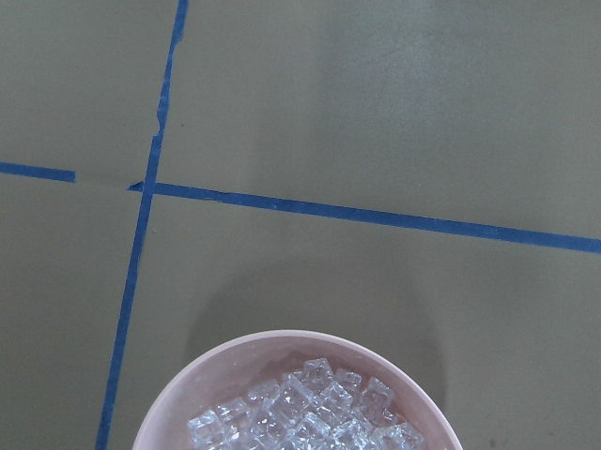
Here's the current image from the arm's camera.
The photo places the surface at (x=578, y=233) at a depth of 12.7 inches.
Between the surface at (x=387, y=405) and the surface at (x=304, y=290), the nearer to the camera turns out to be the surface at (x=387, y=405).
From the lens, the surface at (x=363, y=164) is about 13.8 inches away.
The distance from the camera to the surface at (x=69, y=286) exceeds that to the surface at (x=344, y=384) by 2.8 inches.
The distance from the surface at (x=344, y=384) to the surface at (x=387, y=405) is 1.3 inches.
The camera sees the surface at (x=307, y=98) at a depth of 14.3 inches.
